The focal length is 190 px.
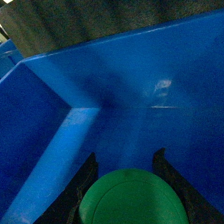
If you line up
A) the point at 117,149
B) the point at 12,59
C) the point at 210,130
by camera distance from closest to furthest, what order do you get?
the point at 210,130
the point at 117,149
the point at 12,59

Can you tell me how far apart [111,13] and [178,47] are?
11.8 centimetres

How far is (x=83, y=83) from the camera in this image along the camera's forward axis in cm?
41.8

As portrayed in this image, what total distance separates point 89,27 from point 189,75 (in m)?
0.188

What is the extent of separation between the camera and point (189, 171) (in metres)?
0.282

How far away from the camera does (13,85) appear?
0.426m

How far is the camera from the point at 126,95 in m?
0.396

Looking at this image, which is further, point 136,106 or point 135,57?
point 136,106

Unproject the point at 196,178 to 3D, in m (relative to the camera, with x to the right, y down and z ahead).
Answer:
(0.123, 0.097, 0.272)

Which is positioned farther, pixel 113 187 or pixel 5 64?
pixel 5 64

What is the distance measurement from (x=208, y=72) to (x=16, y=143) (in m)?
0.421

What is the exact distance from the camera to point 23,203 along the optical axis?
1.209 feet

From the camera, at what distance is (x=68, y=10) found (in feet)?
1.051

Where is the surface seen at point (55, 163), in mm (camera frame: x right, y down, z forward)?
(-125, 114, 406)

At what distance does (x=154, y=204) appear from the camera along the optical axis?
0.063 m

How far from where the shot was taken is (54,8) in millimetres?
328

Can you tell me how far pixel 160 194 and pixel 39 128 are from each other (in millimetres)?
462
